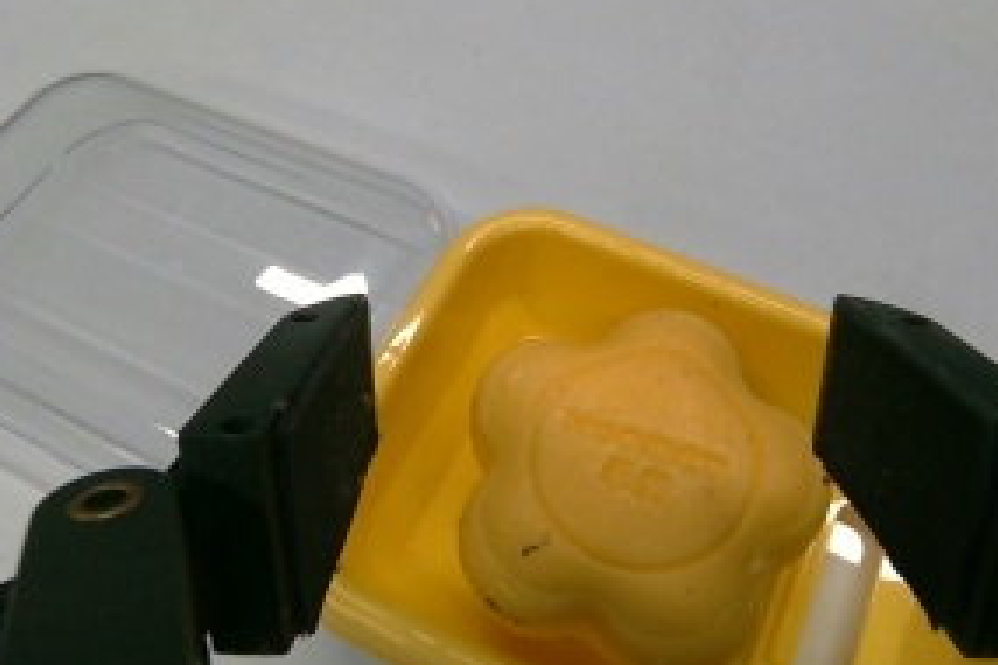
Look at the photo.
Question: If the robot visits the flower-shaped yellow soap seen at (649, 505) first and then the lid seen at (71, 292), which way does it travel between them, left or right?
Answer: Left

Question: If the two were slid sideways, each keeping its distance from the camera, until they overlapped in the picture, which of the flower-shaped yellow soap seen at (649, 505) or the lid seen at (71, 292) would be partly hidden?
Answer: The lid

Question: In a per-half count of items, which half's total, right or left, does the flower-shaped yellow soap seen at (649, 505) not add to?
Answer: Left

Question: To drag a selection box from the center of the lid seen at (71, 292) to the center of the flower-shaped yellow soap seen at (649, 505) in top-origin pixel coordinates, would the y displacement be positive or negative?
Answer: Positive

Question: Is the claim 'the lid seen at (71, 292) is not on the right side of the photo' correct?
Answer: Yes

